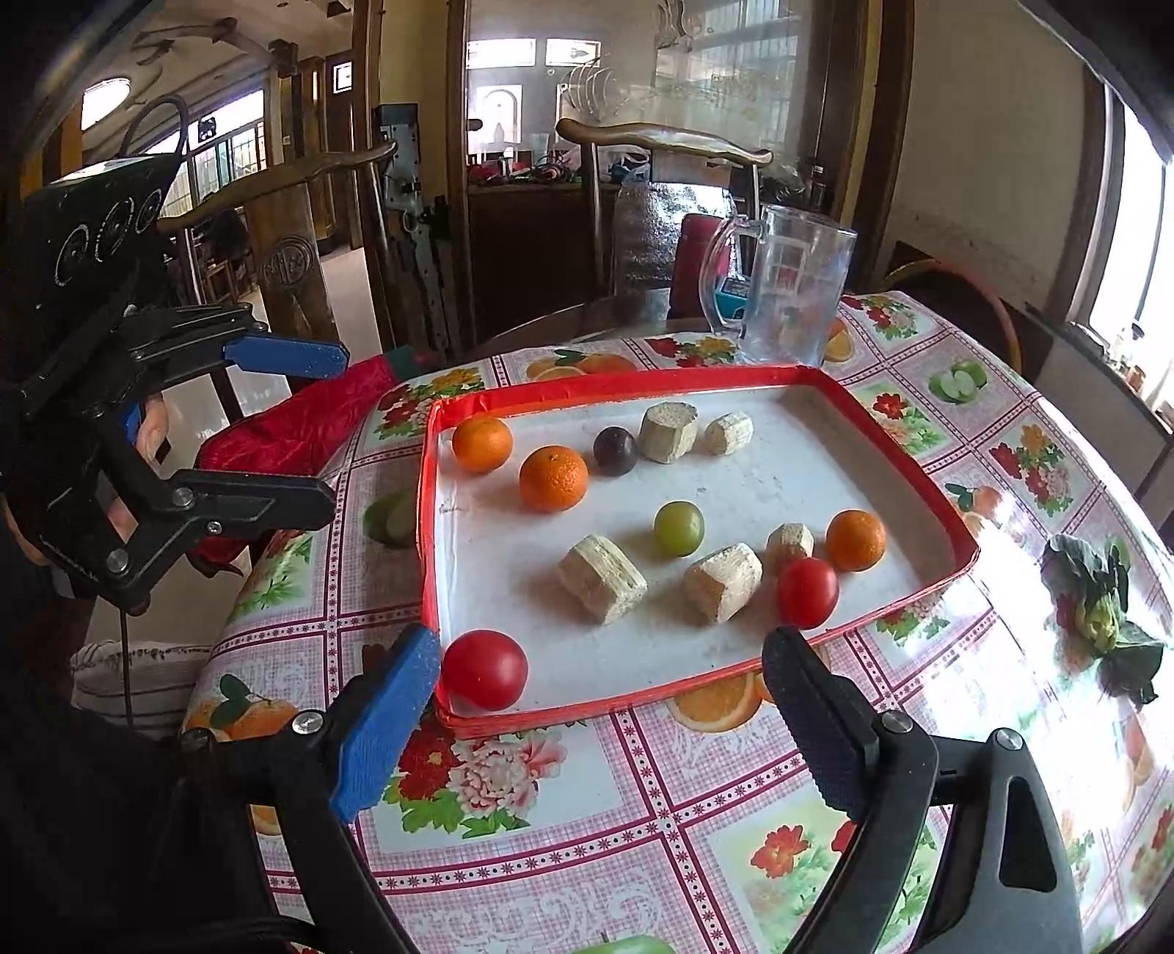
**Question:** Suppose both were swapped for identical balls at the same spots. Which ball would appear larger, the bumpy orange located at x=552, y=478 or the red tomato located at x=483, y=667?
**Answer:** the red tomato

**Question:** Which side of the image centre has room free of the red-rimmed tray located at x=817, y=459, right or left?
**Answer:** left

